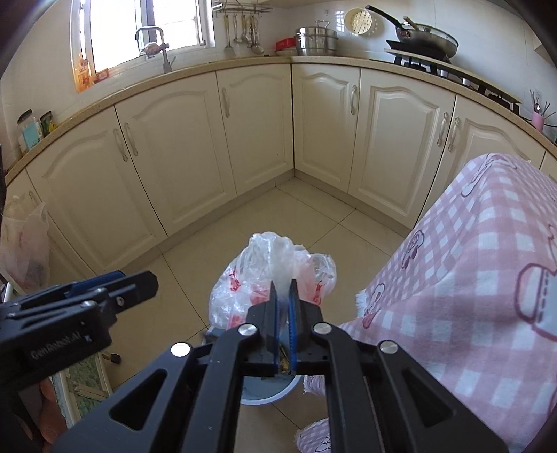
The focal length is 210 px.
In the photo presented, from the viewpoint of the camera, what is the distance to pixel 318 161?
1183mm

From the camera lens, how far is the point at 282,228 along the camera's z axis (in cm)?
108.7

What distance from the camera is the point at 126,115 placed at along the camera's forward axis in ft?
1.766

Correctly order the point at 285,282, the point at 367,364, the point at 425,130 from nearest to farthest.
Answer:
the point at 367,364 → the point at 285,282 → the point at 425,130

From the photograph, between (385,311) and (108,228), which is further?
(108,228)

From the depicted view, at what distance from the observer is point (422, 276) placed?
18.3 cm

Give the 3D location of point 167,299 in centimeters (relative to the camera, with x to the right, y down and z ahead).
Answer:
(-49.3, 28.7, 81.1)

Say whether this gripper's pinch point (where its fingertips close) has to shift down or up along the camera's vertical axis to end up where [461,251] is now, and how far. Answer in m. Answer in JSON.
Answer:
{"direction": "up", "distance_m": 0.023}

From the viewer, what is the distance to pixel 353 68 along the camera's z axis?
0.675m

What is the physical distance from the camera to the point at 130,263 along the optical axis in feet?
2.836

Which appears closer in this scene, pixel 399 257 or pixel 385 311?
pixel 385 311

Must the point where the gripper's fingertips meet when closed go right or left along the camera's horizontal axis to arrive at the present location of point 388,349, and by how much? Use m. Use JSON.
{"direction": "right", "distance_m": 0.039}

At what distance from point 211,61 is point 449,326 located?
1661 mm

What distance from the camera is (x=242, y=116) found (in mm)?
897

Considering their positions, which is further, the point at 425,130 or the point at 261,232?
the point at 261,232

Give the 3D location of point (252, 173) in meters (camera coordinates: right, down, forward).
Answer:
(-0.158, -0.331, 1.149)

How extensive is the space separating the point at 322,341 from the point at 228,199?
1.121 meters

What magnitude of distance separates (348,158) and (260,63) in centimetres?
65.4

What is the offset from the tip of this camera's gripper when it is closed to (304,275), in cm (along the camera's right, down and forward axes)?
(1.4, -1.0, 0.2)

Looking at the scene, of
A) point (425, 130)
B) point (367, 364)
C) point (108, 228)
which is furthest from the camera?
point (108, 228)

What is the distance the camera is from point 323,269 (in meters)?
0.150

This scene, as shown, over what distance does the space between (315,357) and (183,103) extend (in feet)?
2.997

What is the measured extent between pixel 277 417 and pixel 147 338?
588 millimetres

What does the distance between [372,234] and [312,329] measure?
3.442ft

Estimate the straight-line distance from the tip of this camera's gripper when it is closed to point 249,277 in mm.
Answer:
24

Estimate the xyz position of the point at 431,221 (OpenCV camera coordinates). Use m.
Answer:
(0.189, -0.015, 0.221)

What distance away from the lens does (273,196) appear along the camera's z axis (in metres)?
1.284
